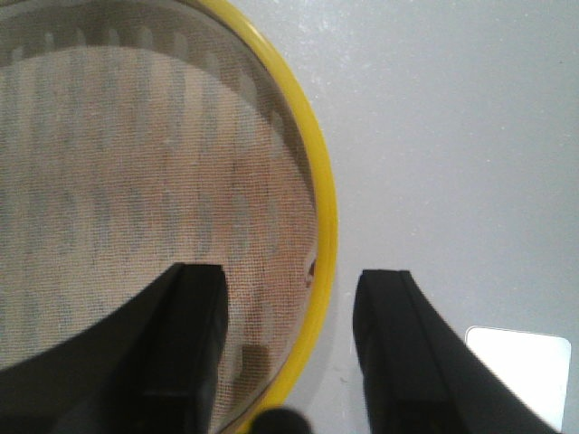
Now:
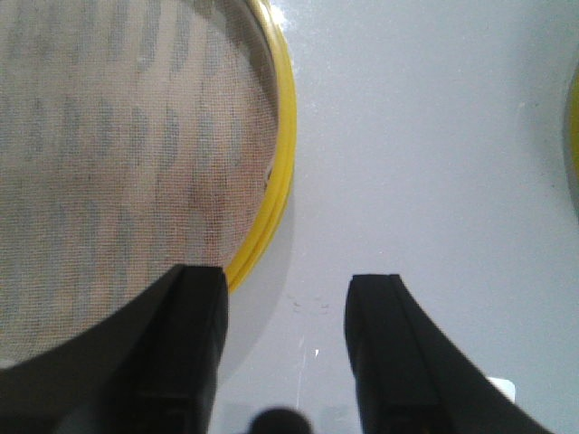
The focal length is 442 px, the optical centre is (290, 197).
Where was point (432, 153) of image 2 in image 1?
[491, 212]
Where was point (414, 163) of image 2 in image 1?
[470, 224]
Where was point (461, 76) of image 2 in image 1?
[524, 120]
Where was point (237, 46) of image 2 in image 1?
[269, 121]
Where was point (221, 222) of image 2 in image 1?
[262, 314]
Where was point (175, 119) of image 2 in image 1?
[208, 205]
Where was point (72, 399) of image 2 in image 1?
on the gripper
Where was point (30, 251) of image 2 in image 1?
hidden
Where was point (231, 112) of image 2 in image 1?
[265, 194]
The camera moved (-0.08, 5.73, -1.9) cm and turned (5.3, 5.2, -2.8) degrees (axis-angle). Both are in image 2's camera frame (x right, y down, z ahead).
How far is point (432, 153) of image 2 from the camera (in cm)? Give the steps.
In image 1: (491, 212)
Lens distortion: small
With the camera's turn undone = (491, 212) rotated by (-5.3, -5.2, 2.8) degrees = (444, 261)
Shift in y = 261 − 153 = 108 px
Pixels from centre = 261 − 197 = 64 px
Depth = (focal length × move down − pixels from centre × move ahead) ÷ shift = (442 × 5.73 − 64 × (-1.9)) ÷ 108 = (2532.66 − (-121.6)) ÷ 108 = 2654.26 ÷ 108 = 24.6 cm
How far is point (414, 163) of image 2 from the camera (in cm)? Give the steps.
In image 1: (470, 224)
Lens distortion: small
With the camera's turn undone = (470, 224) rotated by (-5.3, -5.2, 2.8) degrees = (424, 272)
Shift in y = 272 − 163 = 109 px
Pixels from centre = 272 − 197 = 75 px
Depth = (focal length × move down − pixels from centre × move ahead) ÷ shift = (442 × 5.73 − 75 × (-1.9)) ÷ 109 = (2532.66 − (-142.5)) ÷ 109 = 2675.16 ÷ 109 = 24.5 cm
